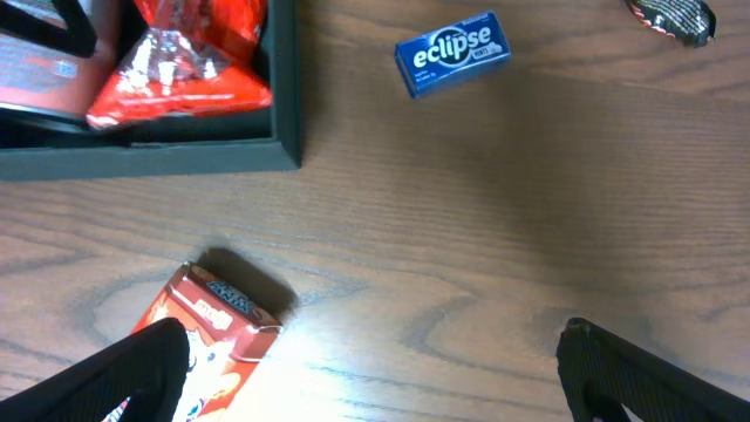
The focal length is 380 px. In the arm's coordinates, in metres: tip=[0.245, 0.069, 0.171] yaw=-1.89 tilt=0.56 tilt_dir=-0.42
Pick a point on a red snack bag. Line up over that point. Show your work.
Red snack bag: at (178, 76)
Going straight down, the gripper lands at: (357, 289)
Gap right in the image ≈ -0.109 m
Gap up in the image ≈ 0.129 m
Image right, in the arm's axes = (cos(yaw), sin(yaw)) = (cos(-1.89), sin(-1.89)) = (-0.314, -0.949)
Image up, in the arm's axes = (-sin(yaw), cos(yaw)) = (0.949, -0.314)
Move = gap right × image right + gap up × image up = -0.109 × (-0.314, -0.949) + 0.129 × (0.949, -0.314) = (0.157, 0.063) m
New position = tip + move = (0.245, 0.069) + (0.157, 0.063) = (0.402, 0.132) m
Distance to move = √(0.157² + 0.063²) = 0.169 m
Already lined up (within 0.02 m)? 0.169 ≥ 0.02, so no
